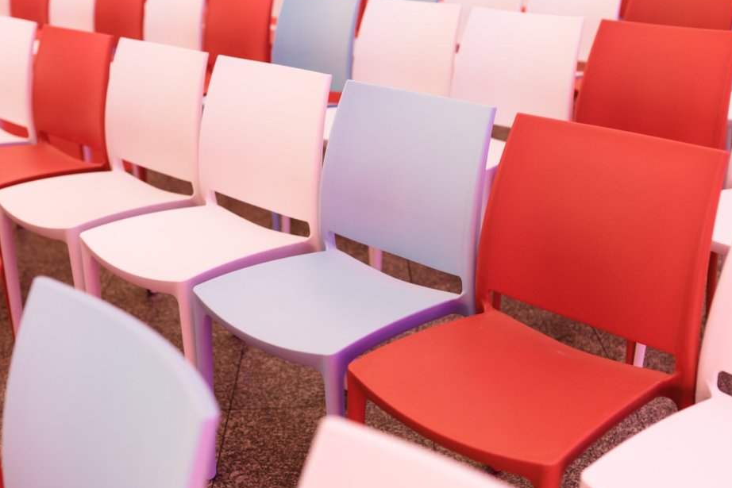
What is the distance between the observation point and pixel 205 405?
68 cm

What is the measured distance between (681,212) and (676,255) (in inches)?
3.1

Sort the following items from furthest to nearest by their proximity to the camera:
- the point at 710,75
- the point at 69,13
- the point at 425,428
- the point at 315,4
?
the point at 69,13, the point at 315,4, the point at 710,75, the point at 425,428

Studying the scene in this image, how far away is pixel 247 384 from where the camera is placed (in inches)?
90.6

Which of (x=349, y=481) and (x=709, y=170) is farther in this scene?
(x=709, y=170)

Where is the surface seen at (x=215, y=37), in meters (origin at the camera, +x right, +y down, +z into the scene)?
(-0.69, -0.95, 3.63)

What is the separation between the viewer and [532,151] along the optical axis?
1653 millimetres

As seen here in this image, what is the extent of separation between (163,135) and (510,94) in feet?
3.75

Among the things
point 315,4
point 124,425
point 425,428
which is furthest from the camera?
point 315,4

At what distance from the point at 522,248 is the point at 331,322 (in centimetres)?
43

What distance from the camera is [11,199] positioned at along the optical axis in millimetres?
2364

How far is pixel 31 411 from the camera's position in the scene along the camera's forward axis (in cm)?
96

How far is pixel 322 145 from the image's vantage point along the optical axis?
6.71 feet

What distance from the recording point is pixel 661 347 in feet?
4.84

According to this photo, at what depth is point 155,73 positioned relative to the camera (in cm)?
243

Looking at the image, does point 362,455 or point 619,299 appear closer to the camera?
point 362,455

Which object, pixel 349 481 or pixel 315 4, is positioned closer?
pixel 349 481

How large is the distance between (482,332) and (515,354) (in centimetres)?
11

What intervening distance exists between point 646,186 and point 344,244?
173cm

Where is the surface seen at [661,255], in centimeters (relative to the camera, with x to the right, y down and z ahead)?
(55, 2, 147)

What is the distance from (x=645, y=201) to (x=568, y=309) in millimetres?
270

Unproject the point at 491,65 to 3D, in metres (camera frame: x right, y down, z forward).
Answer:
(0.42, -0.60, 2.68)

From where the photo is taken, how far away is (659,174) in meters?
1.48
